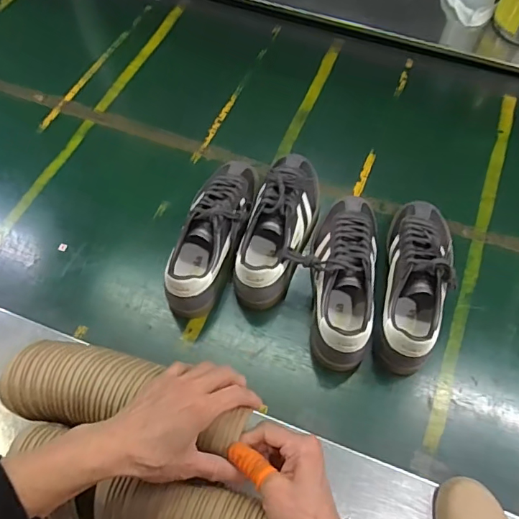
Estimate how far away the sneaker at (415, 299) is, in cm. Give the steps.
Edge pixels: (428, 202), (408, 376)
Physical span across the line of sight ~ 24.1 cm
Span in pixels = sqrt((428 - 408)**2 + (376 - 202)**2) = 175 px
Focal length ~ 480 px
Depth = focal length * physical span / span in pixels = 480 * 24.1 / 175 = 66.1 cm
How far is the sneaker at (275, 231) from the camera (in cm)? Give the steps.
Edge pixels: (303, 155), (249, 309)
Physical span across the line of sight ~ 23.9 cm
Span in pixels = sqrt((303 - 249)**2 + (309 - 155)**2) = 163 px
Depth = focal length * physical span / span in pixels = 480 * 23.9 / 163 = 70.4 cm
